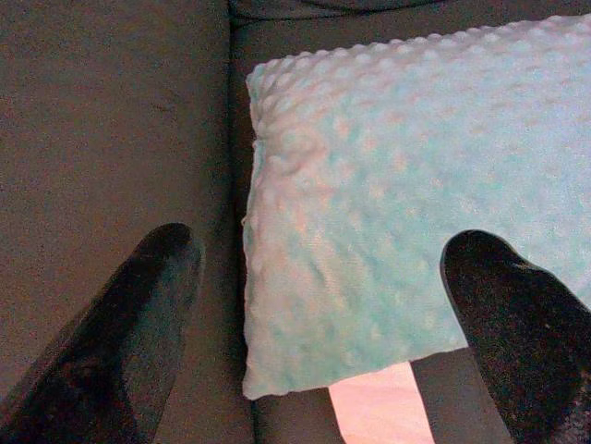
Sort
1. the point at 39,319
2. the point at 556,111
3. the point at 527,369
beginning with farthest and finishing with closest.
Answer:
the point at 556,111 → the point at 39,319 → the point at 527,369

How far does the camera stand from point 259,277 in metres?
0.233

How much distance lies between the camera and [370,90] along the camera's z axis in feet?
0.832

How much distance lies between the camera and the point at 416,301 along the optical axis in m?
0.199

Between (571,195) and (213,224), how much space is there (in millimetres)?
212

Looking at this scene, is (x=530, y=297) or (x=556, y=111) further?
(x=556, y=111)

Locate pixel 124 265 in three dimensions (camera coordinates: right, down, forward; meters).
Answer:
(-0.037, 0.009, 0.081)

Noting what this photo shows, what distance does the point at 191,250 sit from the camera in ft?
0.313

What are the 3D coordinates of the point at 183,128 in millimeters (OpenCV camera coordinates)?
(-79, -64, 257)

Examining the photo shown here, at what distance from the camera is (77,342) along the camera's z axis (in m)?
0.060

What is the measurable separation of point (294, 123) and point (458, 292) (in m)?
0.181

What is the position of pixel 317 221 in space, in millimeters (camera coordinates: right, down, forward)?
(11, 0, 223)

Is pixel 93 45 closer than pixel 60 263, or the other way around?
pixel 60 263

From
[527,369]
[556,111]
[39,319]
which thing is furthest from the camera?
[556,111]

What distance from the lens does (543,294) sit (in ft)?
0.227

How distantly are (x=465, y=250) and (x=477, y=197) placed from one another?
124mm

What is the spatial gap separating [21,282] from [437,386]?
239 mm

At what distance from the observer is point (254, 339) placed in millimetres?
232

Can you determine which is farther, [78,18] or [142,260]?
[78,18]

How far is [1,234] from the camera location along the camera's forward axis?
0.183 meters

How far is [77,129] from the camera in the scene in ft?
0.696

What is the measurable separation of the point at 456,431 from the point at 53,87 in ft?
1.029

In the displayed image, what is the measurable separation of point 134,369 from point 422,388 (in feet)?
0.715
